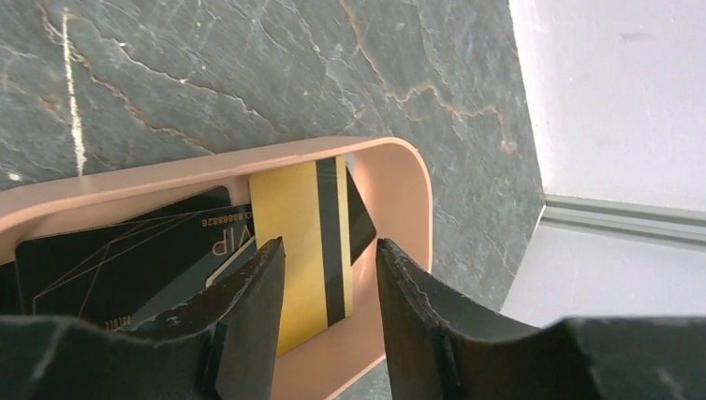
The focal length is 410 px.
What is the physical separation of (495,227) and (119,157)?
0.33 metres

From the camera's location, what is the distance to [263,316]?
0.10 metres

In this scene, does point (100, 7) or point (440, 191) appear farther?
point (440, 191)

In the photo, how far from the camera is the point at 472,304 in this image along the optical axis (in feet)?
0.29

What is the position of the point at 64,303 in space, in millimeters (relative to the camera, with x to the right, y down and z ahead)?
(-86, 31, 116)

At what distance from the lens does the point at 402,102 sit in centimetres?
24.5

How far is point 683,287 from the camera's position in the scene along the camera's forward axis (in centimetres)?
40.3

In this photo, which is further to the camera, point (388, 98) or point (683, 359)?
point (388, 98)

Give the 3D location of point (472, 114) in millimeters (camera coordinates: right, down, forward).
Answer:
(91, -65, 315)

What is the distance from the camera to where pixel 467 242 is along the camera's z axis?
34.0 cm

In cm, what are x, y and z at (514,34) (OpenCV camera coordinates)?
(13.9, -14.3, 35.5)

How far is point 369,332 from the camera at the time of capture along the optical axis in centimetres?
19.8

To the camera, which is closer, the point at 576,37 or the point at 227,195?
the point at 227,195

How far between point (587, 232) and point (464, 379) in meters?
0.50

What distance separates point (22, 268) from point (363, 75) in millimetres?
169

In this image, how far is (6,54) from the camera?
106mm

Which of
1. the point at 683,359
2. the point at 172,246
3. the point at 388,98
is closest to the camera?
the point at 683,359

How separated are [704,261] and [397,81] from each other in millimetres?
385

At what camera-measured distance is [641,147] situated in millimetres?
407

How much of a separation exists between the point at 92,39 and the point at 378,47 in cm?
14.3

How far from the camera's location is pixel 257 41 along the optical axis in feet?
0.54

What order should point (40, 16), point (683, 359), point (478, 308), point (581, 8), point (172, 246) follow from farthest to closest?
point (581, 8) → point (172, 246) → point (40, 16) → point (478, 308) → point (683, 359)

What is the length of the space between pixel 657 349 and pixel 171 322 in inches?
2.75
